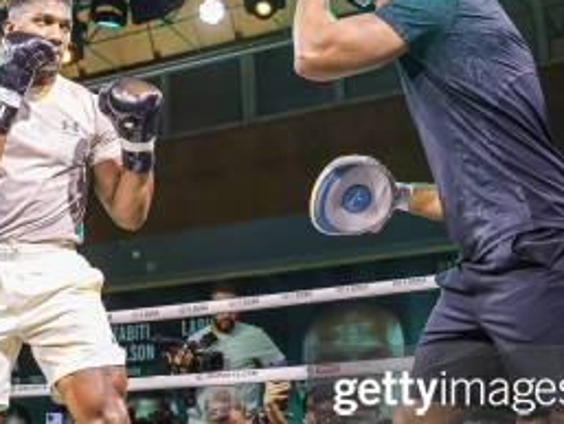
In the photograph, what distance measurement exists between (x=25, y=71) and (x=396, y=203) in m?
0.95

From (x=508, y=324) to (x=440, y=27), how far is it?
2.00 feet

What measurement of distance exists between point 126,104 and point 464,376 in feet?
3.29

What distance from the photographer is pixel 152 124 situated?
7.74ft

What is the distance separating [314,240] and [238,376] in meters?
7.10

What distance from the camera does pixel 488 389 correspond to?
2079mm

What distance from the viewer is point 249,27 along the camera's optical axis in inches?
499

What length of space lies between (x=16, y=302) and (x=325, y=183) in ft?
2.70

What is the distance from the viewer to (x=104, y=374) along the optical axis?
2252 millimetres

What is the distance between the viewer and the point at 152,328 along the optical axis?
10803mm

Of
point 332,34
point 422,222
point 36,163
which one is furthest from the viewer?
point 422,222

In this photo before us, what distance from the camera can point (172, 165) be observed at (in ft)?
38.7

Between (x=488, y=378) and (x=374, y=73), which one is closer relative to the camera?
(x=488, y=378)

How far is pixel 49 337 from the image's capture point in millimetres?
2308

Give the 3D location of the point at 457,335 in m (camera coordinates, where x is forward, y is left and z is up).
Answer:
(2.00, -0.36, -0.25)

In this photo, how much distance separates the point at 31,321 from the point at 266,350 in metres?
3.35

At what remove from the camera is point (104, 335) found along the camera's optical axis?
2.32 m

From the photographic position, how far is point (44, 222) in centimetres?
241

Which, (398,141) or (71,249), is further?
(398,141)

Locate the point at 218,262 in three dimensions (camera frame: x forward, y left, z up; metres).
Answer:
(10.95, 0.73, -0.58)

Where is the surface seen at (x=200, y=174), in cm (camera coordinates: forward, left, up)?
(1158, 98, 45)

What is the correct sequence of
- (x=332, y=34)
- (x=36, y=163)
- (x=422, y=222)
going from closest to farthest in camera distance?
1. (x=332, y=34)
2. (x=36, y=163)
3. (x=422, y=222)
